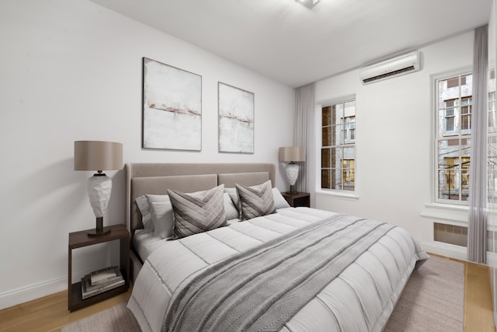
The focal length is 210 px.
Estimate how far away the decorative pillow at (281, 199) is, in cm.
303.7
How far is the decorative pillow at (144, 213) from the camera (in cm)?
221.9
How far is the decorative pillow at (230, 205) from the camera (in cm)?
255.2
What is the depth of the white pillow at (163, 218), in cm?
201.6
